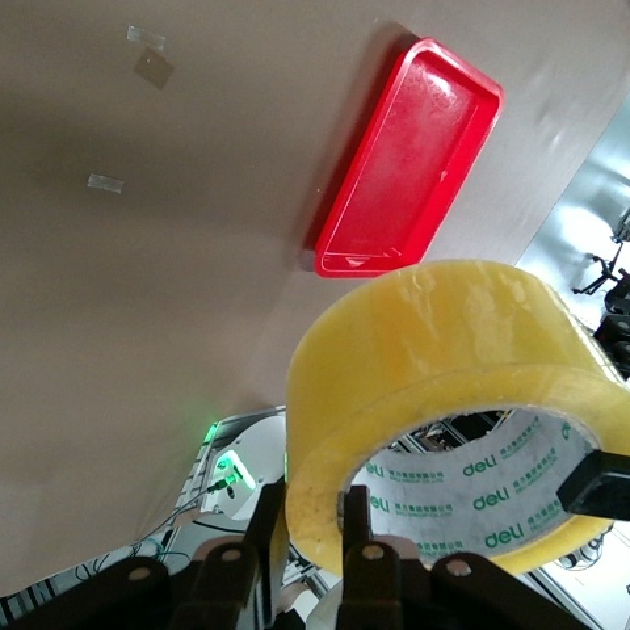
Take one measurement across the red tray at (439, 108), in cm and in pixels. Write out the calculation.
True size ≈ 34.5 cm
Edge pixels: (353, 276), (461, 60)
Apparent size = √((461 − 353)² + (276 − 60)²) = 241 px
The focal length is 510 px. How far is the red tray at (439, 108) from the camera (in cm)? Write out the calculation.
Distance from the camera = focal length × true size ÷ apparent size = 510 × 34.5 ÷ 241 = 73.0 cm
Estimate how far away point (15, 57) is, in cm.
37.4
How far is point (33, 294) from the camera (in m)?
0.492
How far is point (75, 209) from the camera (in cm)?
47.2
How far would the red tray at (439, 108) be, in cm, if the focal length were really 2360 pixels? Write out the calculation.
Distance from the camera = focal length × true size ÷ apparent size = 2360 × 34.5 ÷ 241 = 337.8 cm
